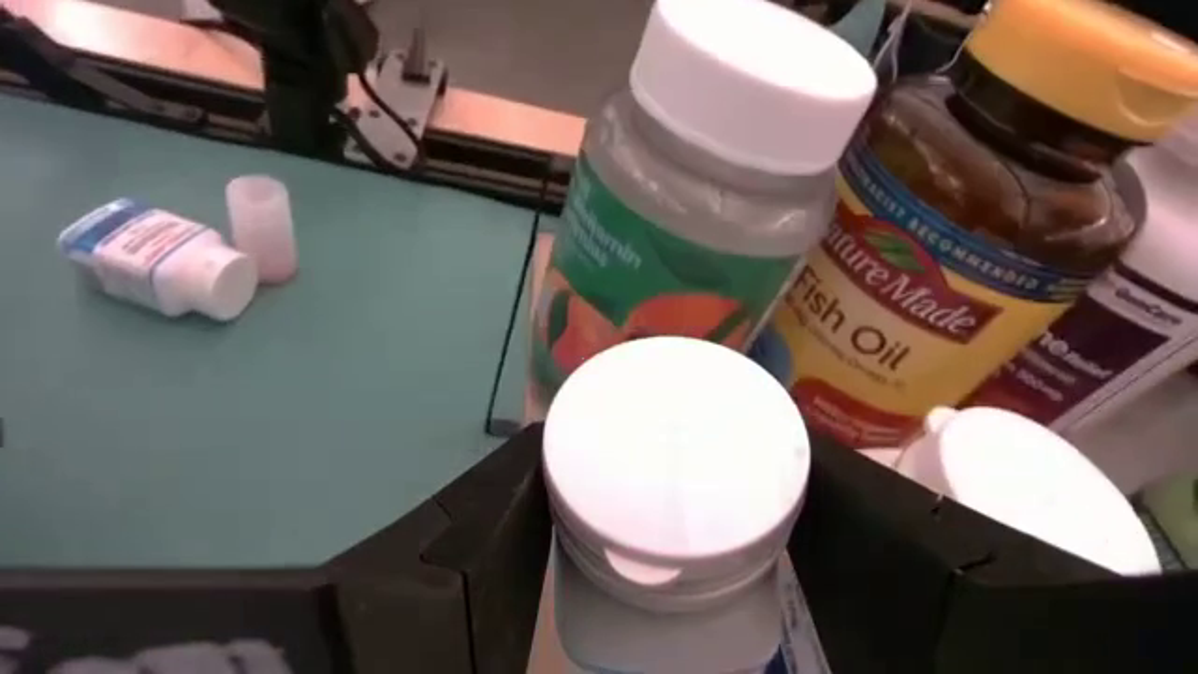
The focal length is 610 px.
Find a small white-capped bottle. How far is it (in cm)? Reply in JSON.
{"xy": [160, 261], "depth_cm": 31.7}
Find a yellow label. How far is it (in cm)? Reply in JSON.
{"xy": [918, 306], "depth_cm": 14.6}
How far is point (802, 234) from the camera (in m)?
0.132
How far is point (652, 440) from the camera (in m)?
0.082
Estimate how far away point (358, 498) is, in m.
0.299
